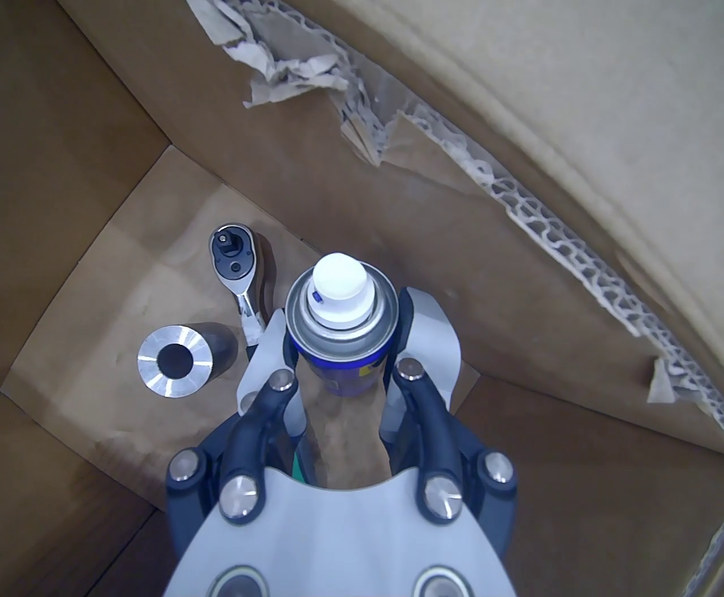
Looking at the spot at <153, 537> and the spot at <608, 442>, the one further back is the spot at <153, 537>.
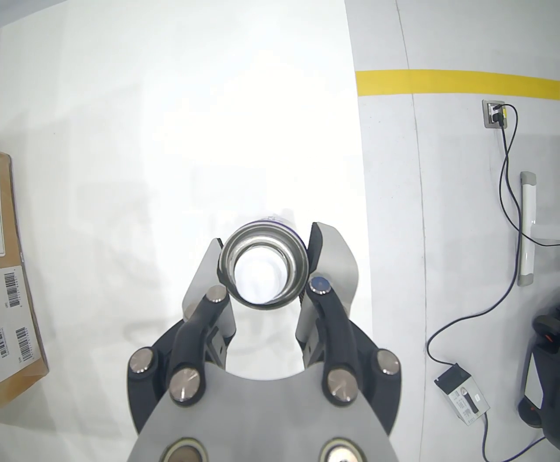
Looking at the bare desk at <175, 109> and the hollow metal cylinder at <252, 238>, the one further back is the bare desk.
